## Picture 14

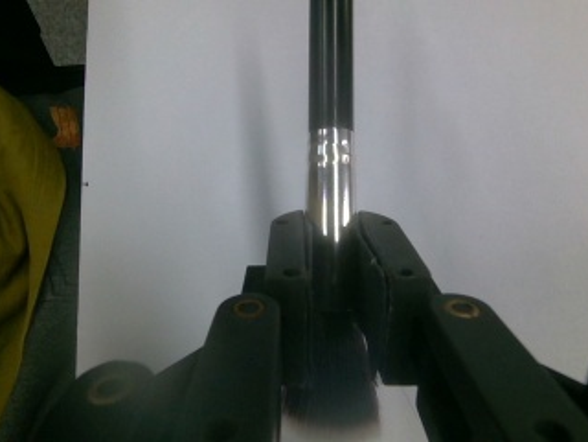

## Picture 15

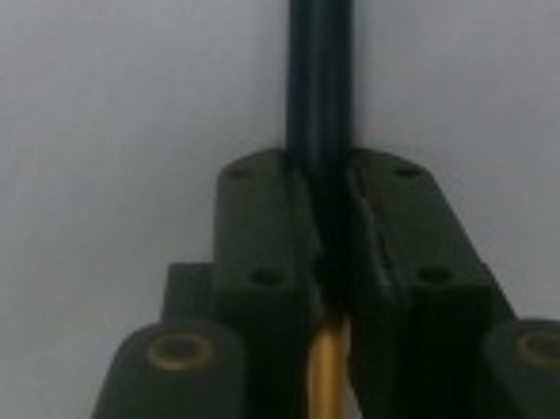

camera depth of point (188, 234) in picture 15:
11.1 cm
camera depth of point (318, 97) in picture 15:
9.7 cm
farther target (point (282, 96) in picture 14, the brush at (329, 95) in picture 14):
point (282, 96) in picture 14
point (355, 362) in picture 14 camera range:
8.4 cm
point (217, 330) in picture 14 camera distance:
6.3 cm
